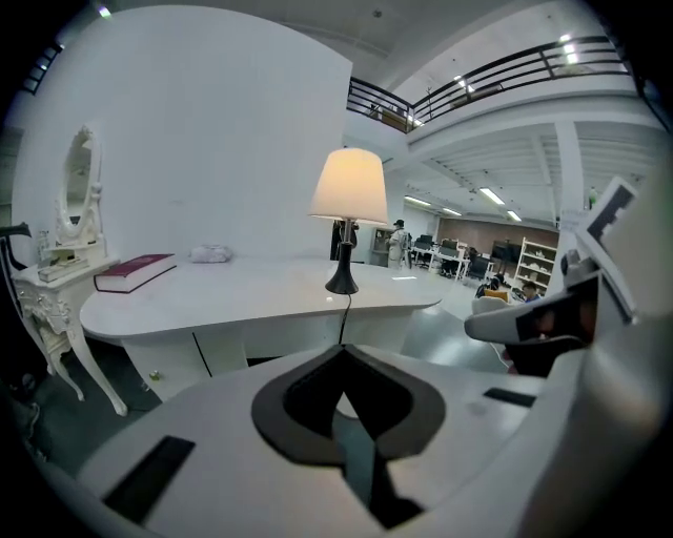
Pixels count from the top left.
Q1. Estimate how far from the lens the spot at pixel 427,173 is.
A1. Approximately 330.3 centimeters.

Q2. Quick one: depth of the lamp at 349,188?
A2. Approximately 32.7 centimeters.

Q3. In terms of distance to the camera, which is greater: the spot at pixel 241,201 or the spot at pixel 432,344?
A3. The spot at pixel 432,344.

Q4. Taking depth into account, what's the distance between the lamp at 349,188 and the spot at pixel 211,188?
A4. Approximately 68.5 centimeters.

